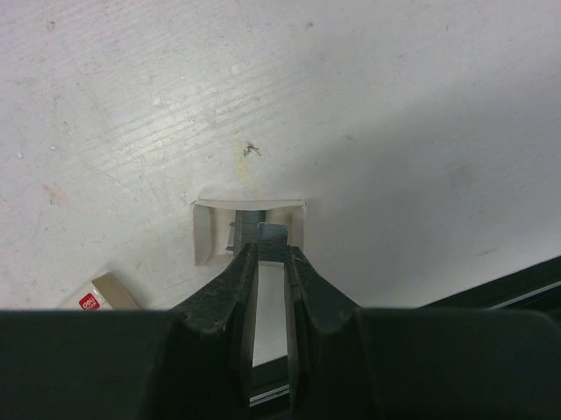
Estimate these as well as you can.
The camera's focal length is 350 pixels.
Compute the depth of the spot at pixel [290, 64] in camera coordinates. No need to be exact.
0.15 meters
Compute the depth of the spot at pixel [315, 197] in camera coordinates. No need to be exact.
0.16 meters
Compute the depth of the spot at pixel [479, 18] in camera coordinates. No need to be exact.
0.15 meters
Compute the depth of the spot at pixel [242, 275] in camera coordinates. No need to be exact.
0.10 meters
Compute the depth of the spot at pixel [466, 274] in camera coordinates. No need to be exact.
0.17 meters
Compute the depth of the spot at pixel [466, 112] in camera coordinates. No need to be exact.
0.16 meters
